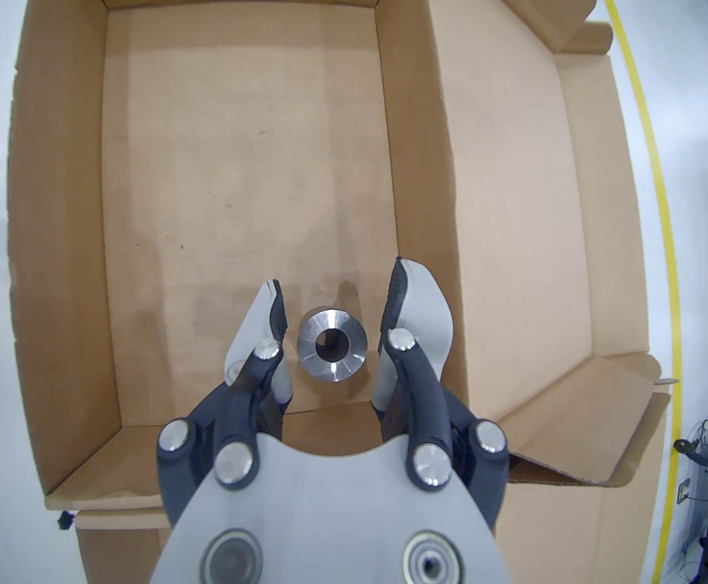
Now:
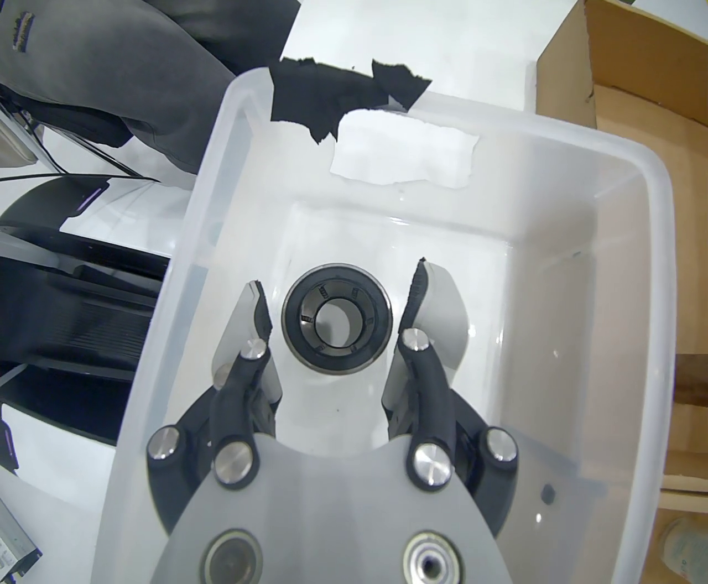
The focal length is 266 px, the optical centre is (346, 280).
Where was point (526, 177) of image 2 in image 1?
out of view
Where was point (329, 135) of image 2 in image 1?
out of view
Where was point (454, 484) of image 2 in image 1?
on the gripper
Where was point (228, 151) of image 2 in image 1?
out of view
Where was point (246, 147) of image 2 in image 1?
out of view
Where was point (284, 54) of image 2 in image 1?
out of view
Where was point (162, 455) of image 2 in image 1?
on the gripper
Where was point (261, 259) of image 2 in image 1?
out of view
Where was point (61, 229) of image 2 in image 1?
out of view
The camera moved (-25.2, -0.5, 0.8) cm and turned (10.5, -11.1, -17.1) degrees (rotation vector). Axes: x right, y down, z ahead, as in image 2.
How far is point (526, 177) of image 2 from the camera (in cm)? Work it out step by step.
Same point in image 1: out of view, so can't triangulate
Depth ≈ 13.4 cm
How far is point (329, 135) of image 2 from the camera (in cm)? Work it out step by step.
Same point in image 1: out of view, so can't triangulate
Depth ≈ 13.3 cm
